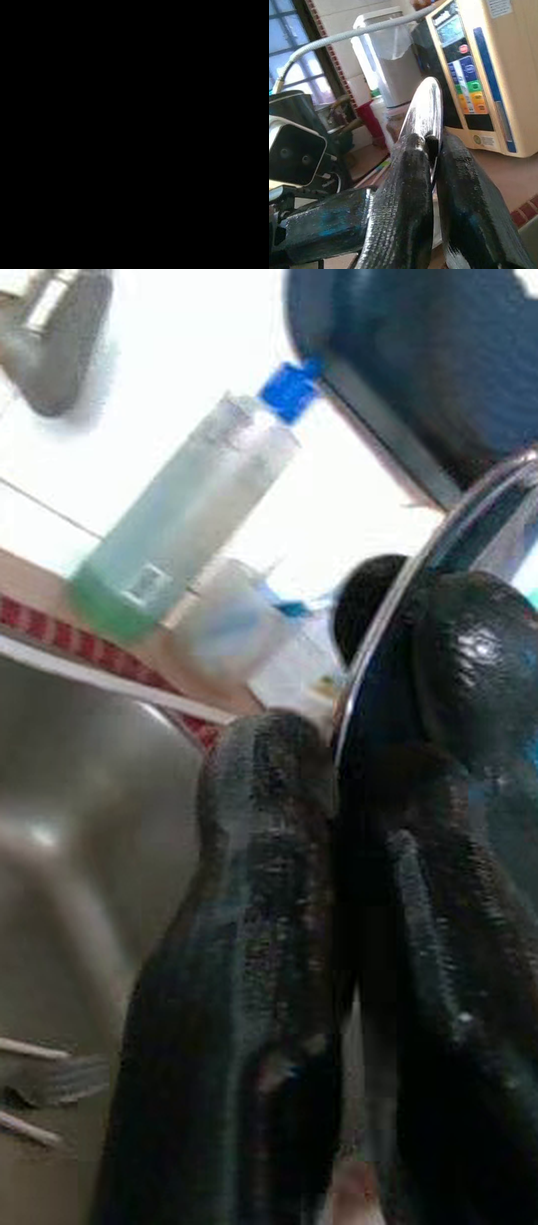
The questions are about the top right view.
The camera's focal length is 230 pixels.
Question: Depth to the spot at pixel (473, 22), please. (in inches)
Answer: 12.5in

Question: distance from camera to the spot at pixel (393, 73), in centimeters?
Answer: 52.0cm

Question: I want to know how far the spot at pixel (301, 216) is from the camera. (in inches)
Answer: 4.9in

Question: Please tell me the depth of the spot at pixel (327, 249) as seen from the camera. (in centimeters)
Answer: 11.6cm

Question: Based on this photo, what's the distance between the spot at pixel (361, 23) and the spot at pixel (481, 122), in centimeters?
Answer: 34.1cm

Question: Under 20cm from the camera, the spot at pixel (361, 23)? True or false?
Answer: false

